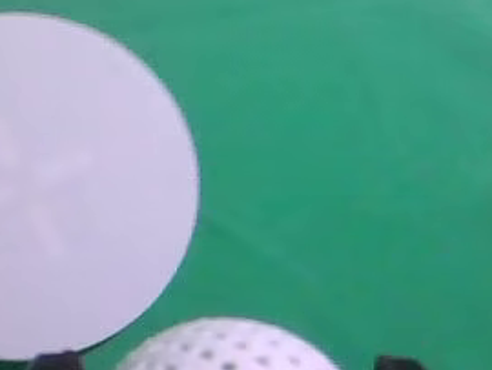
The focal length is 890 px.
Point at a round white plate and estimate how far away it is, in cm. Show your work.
Location: (20, 179)
Edge pixels: (16, 15), (16, 358)
Span in pixels = 358 - 15 = 343 px
Physical span ≈ 11.5 cm
Distance from the camera = focal length · physical span / span in pixels = 890 · 11.5 / 343 = 29.8 cm
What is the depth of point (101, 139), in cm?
30.5
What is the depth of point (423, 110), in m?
0.308
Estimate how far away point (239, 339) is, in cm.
10.8
